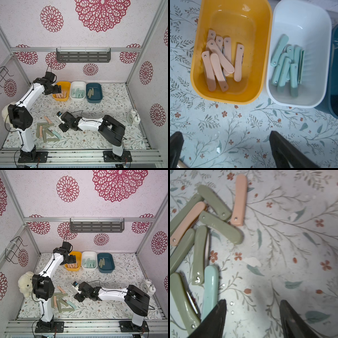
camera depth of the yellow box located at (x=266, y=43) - 0.235 m
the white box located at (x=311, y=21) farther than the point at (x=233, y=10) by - 0.067 m
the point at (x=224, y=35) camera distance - 0.252 m
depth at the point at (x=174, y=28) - 0.206 m
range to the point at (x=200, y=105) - 0.231 m
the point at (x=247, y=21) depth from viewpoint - 0.277 m
